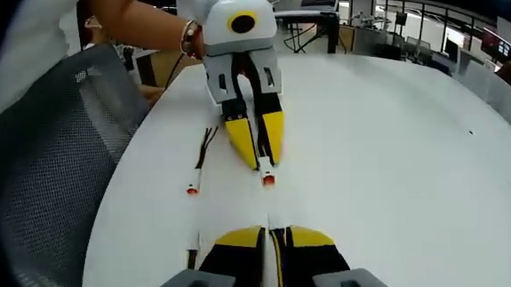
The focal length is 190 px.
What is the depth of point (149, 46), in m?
0.23
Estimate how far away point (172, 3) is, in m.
3.62
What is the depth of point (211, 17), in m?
0.14
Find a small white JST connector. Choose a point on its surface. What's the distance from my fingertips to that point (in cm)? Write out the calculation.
Where the fingertips would meet: at (286, 220), depth: about 12.8 cm
Small white JST connector: at (266, 169), depth: about 16.5 cm
Forward = object depth - fingertip depth = 16.5 - 12.8 = 3.7 cm
Right of the fingertips: about -1.6 cm
Down from the fingertips: about -3.3 cm
Total distance = sqrt(forward^2 + right^2 + down^2) = sqrt(3.7^2 + (-1.6)^2 + (-3.3)^2) = 5.2 cm
